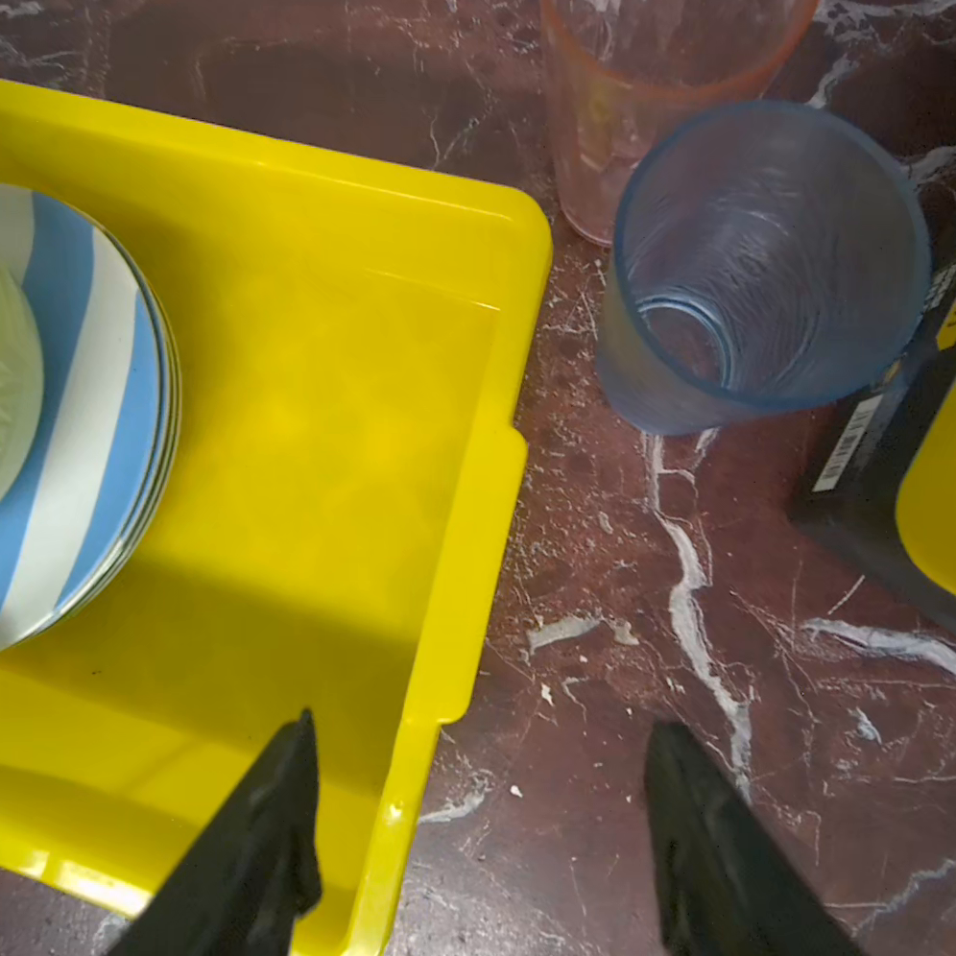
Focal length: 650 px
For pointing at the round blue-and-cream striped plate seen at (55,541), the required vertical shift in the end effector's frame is down.
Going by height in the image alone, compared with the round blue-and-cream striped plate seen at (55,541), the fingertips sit lower.
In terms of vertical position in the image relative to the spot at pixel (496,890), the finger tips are further up.
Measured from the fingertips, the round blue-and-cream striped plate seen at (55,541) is 10 in away.
